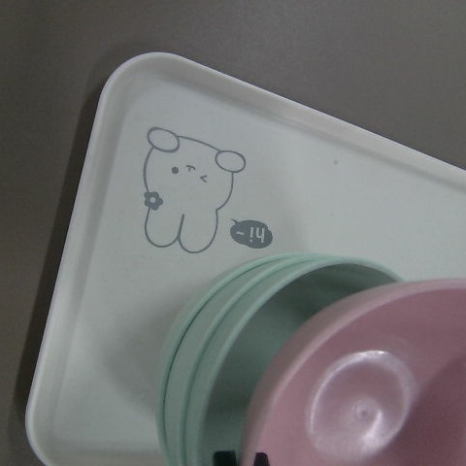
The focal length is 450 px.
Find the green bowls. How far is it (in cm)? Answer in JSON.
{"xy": [219, 349], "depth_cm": 16.4}
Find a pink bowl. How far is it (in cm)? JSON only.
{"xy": [394, 378], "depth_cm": 21.7}
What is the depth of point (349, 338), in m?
0.204
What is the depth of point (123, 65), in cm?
22.6
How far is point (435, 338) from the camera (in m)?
0.203
